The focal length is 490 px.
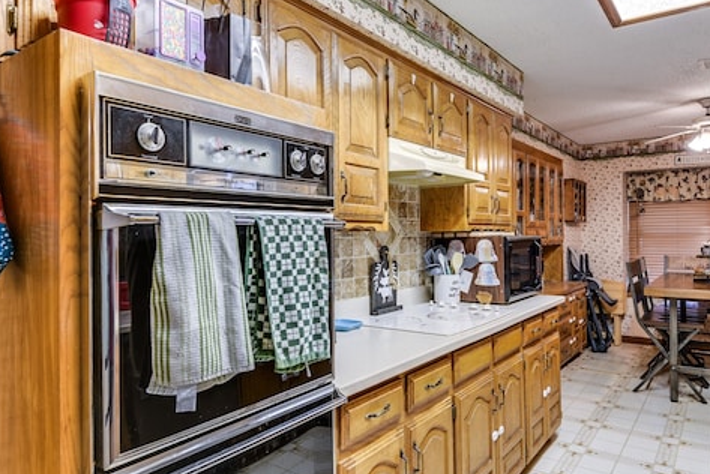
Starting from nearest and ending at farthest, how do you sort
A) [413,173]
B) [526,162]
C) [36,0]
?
[36,0] → [413,173] → [526,162]

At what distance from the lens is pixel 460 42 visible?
2.72m

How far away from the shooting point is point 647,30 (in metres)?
2.65

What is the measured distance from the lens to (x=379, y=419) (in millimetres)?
1528

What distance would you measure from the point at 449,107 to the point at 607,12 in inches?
36.2

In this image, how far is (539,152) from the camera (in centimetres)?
461

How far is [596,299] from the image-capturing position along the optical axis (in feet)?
17.9

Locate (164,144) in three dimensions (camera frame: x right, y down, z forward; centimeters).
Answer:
(-35, -17, 94)

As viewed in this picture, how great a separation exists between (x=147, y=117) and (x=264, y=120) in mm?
276

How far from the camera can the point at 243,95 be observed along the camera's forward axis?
1.12 m

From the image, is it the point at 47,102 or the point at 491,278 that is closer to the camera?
the point at 47,102

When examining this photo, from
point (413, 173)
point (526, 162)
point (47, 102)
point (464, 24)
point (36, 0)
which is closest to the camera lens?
point (47, 102)

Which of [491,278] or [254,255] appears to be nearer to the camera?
[254,255]

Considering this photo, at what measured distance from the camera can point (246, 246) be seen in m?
1.07

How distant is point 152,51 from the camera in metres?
1.03

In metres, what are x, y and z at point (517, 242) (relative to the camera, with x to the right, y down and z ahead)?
(1.00, 0.03, 2.98)

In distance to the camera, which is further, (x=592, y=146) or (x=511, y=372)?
(x=592, y=146)

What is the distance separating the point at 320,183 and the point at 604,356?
493 centimetres

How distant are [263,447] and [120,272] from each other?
52 cm

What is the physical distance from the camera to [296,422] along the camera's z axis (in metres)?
1.18

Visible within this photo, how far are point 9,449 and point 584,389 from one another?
163 inches

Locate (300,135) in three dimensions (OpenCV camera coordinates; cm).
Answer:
(-13, -25, 122)

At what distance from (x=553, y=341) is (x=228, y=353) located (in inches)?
95.6
